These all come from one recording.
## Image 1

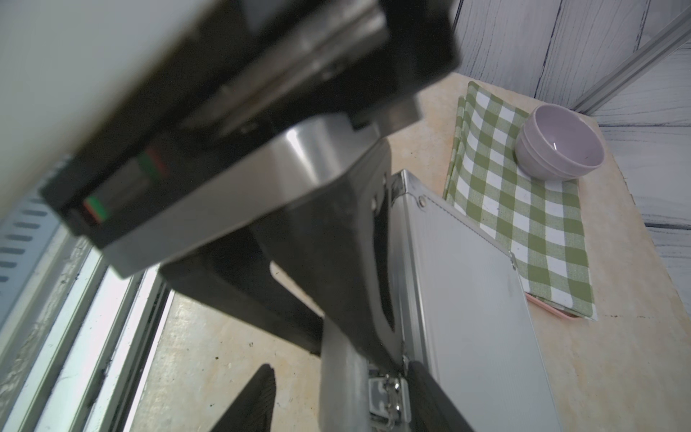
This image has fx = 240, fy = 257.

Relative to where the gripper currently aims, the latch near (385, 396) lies 0.015 metres to the right and 0.002 metres down.
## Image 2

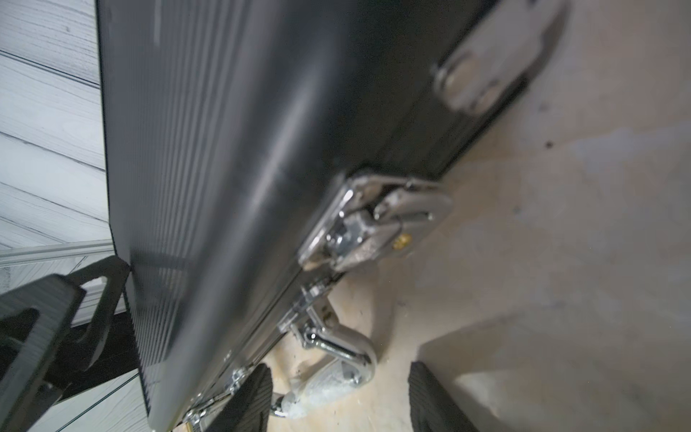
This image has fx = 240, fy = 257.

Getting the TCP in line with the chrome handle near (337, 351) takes 0.002 metres to the left and 0.007 metres up.
